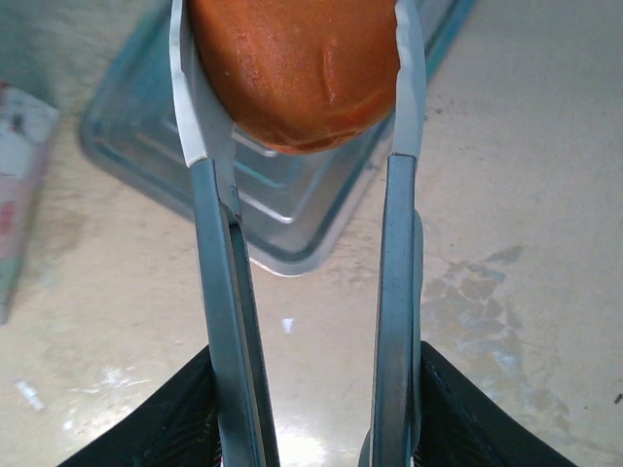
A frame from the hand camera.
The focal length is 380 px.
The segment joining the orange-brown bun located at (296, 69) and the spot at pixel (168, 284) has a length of 277 millimetres.
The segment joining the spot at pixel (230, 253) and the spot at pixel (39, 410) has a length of 372 millimetres.
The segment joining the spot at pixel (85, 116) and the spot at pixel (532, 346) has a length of 453 millimetres.
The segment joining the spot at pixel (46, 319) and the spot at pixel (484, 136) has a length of 430 millimetres.
